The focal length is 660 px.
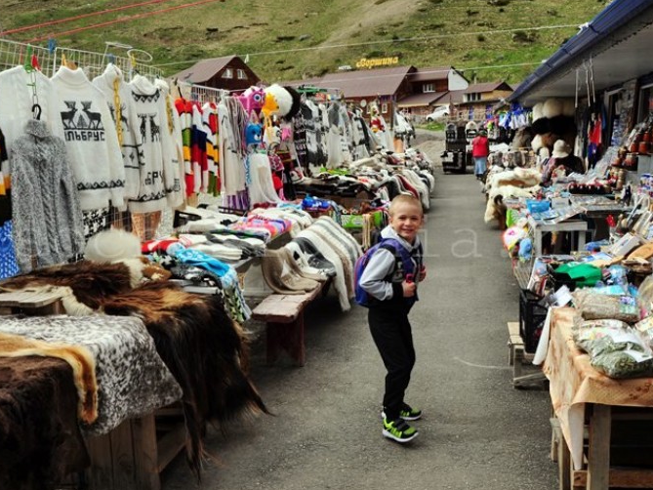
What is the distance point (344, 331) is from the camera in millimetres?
7023

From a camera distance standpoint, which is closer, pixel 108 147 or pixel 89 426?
pixel 89 426

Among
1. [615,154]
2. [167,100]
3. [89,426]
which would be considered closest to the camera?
[89,426]

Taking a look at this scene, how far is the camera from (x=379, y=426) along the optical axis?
4.70 meters

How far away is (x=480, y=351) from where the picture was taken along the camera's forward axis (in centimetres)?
622

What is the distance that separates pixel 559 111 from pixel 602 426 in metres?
17.3

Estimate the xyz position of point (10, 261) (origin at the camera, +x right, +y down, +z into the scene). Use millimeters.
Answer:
(-2295, 117, 4682)

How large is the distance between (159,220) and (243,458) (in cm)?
327

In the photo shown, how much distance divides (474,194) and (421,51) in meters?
52.1

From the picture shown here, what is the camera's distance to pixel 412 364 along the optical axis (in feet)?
14.9

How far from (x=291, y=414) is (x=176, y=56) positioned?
75.2 meters

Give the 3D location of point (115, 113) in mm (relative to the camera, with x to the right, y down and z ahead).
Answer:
(-1743, -1085, 5346)

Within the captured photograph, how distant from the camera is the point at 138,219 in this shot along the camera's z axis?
6.62 meters

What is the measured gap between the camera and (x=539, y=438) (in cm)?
443

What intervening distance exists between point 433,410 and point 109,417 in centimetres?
258

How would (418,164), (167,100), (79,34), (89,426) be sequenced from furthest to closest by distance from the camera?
1. (79,34)
2. (418,164)
3. (167,100)
4. (89,426)

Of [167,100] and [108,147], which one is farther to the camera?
[167,100]

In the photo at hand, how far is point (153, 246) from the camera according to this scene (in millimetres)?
5654

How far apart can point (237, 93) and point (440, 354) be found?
6314mm

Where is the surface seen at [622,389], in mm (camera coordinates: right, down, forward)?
(1352, 663, 3058)

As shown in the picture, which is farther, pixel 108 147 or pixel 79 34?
pixel 79 34

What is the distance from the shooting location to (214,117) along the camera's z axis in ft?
24.3

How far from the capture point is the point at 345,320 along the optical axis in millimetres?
7414
